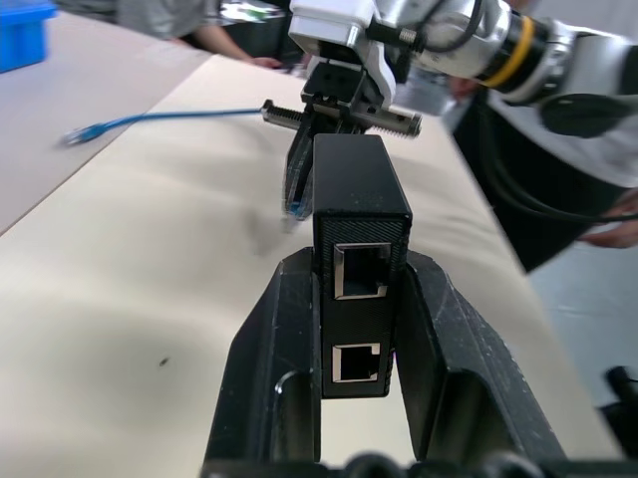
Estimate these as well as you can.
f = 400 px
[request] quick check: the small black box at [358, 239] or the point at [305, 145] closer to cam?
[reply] small black box at [358, 239]
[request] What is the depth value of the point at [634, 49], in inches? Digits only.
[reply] 11.5
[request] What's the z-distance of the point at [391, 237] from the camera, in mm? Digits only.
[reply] 76
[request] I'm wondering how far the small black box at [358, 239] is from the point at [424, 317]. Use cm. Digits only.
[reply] 1.9
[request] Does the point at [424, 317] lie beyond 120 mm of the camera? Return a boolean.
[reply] false
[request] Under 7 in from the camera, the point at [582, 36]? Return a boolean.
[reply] false
